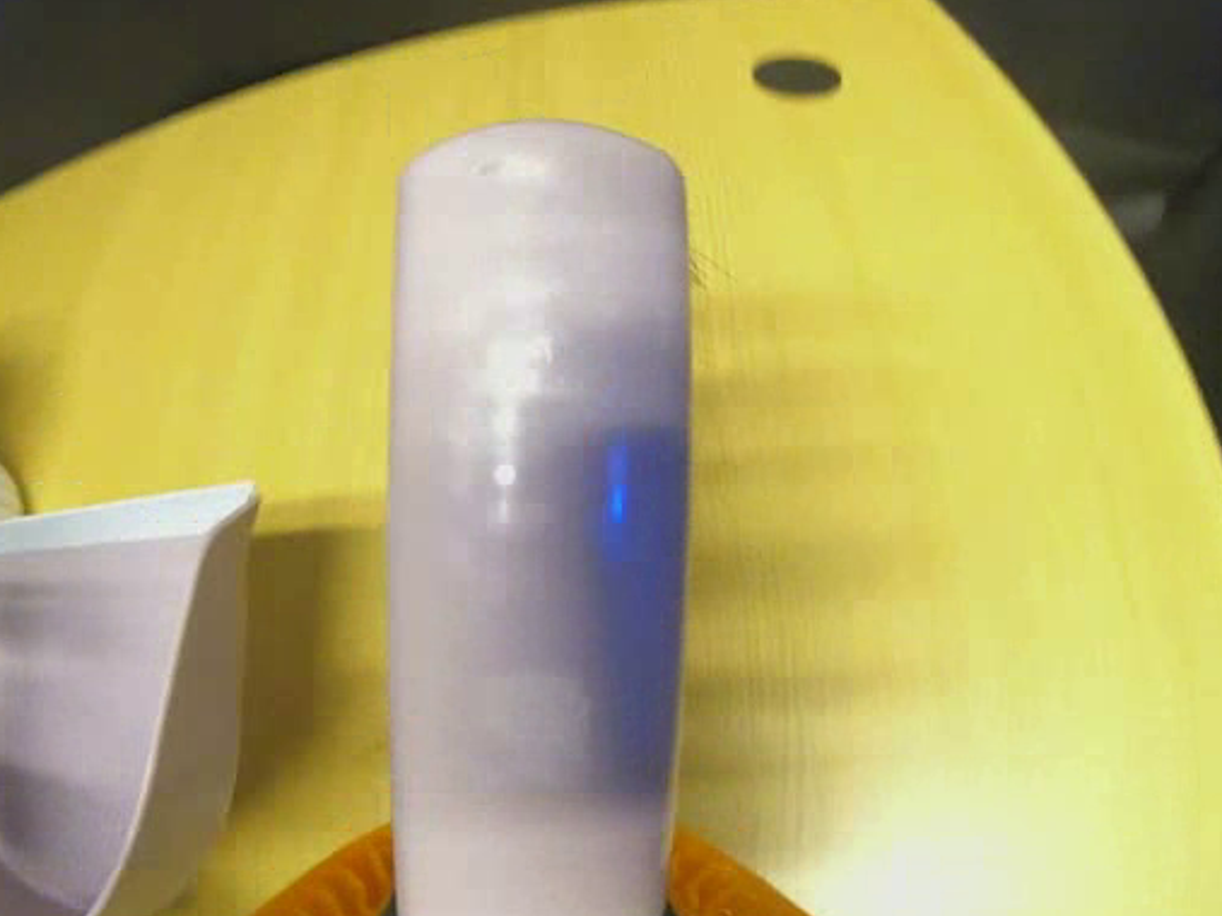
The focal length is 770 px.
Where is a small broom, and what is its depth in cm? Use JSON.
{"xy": [536, 601], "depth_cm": 8.7}
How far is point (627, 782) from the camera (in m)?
0.090
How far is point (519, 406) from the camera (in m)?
0.086
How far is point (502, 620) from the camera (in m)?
0.088
